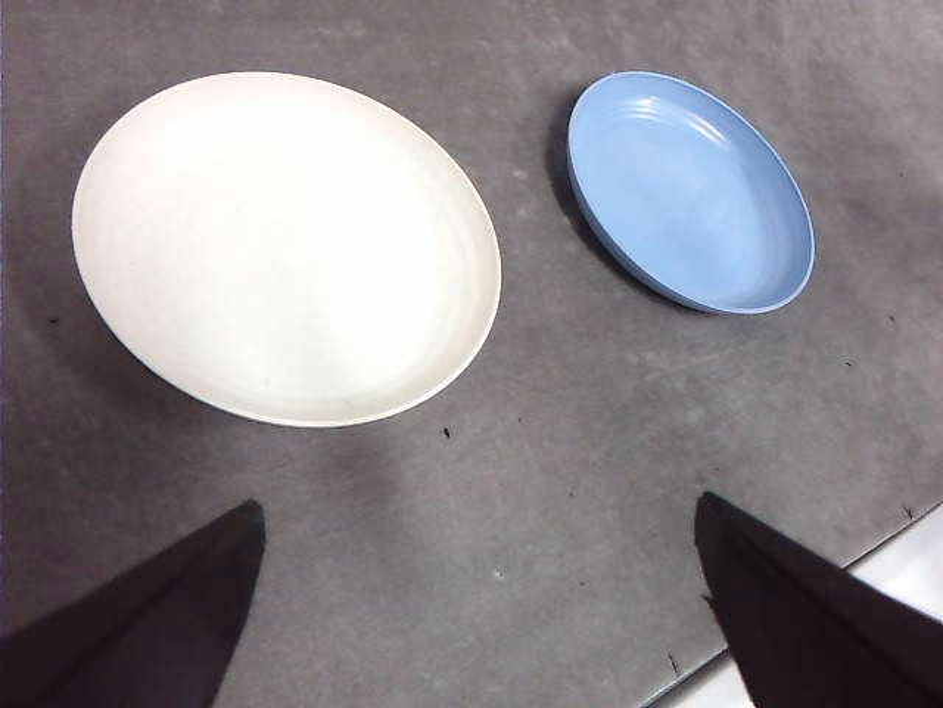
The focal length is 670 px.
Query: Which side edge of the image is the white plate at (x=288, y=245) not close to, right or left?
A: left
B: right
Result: B
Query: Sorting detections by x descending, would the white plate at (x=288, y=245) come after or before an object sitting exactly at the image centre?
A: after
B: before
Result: A
